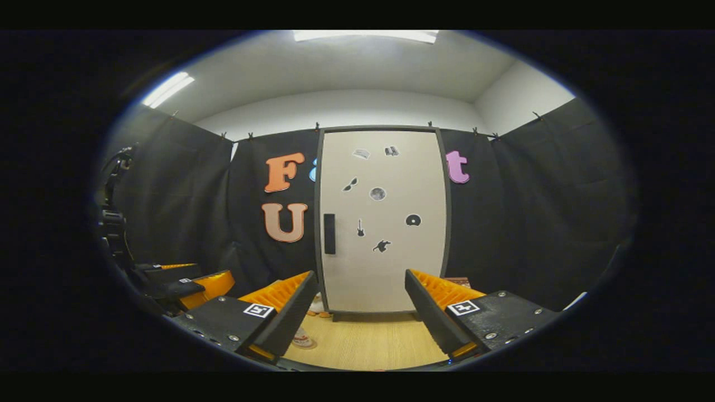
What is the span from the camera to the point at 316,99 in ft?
5.176

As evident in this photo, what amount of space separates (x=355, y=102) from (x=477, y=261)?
77.79 inches

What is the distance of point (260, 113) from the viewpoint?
1.496 meters

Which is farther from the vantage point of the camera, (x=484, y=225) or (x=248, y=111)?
(x=248, y=111)

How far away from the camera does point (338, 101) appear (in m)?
1.582

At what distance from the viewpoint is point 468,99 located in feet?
5.354

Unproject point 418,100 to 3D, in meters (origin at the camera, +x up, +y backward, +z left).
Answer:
(1.410, -1.679, -0.714)

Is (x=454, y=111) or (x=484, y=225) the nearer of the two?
(x=484, y=225)

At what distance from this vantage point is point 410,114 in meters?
1.624

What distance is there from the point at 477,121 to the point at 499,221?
1587 mm

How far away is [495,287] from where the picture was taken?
0.926 m

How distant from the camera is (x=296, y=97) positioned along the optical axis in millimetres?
1566

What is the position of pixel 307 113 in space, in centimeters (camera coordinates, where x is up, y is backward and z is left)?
(105.8, -152.8, 51.6)

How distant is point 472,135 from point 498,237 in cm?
86.3

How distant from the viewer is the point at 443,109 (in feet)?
5.503

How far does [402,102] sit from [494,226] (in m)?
1.694

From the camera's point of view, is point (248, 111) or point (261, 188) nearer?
point (261, 188)
